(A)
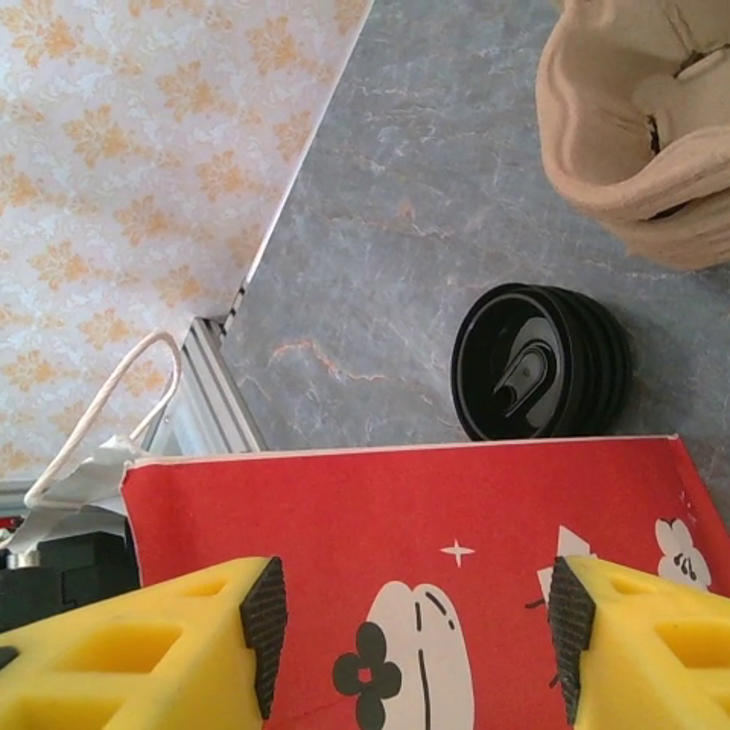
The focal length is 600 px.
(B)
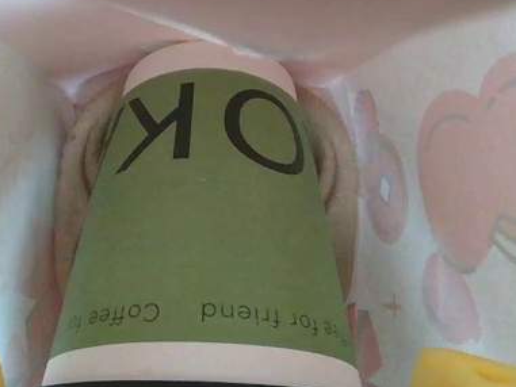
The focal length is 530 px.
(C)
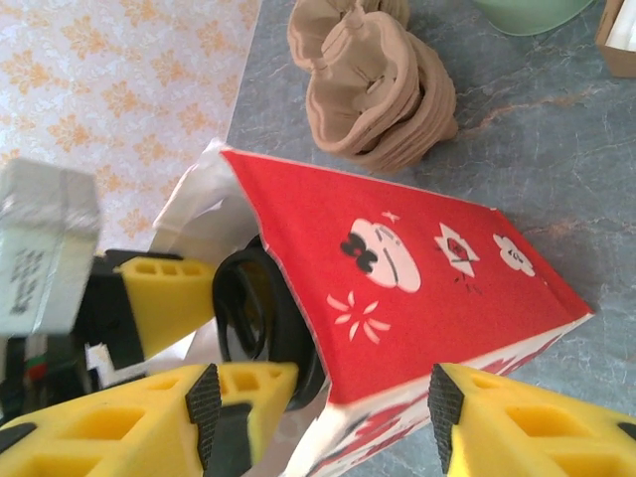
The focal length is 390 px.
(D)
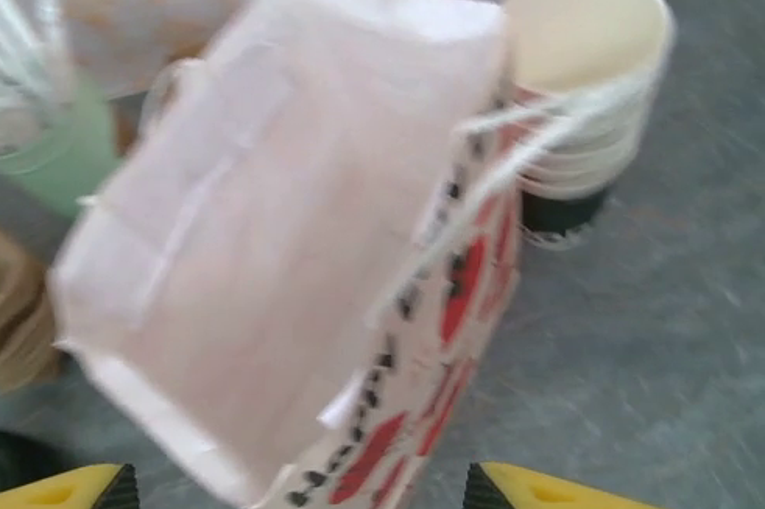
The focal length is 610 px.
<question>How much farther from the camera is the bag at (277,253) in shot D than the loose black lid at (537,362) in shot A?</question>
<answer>5.8 centimeters</answer>
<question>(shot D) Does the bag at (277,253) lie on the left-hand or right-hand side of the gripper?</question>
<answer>left</answer>
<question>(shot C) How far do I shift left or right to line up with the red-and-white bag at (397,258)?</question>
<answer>right: 3.4 centimeters</answer>
